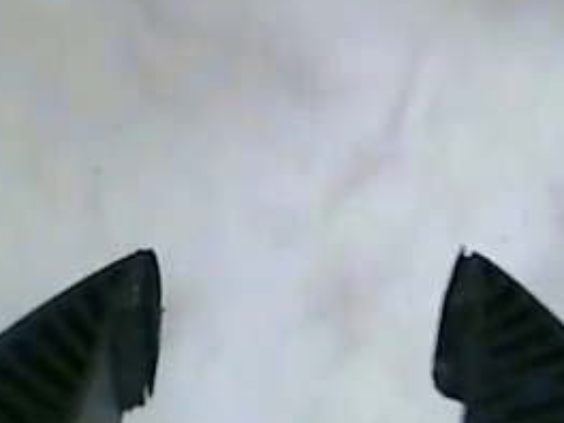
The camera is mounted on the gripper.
Query: Which one is closer up, point (338, 379) or point (43, 404)?
Result: point (43, 404)
Query: How far into the scene is point (20, 325), counting from the camera?
Result: approx. 11.1cm
Query: Relative to the camera, is point (518, 238) nearer than point (488, 413)?
Result: no
Query: which is deeper point (120, 26) or point (22, 406)
Result: point (120, 26)
Query: So how far is point (20, 325) from point (22, 406)?
Result: approx. 1.3cm
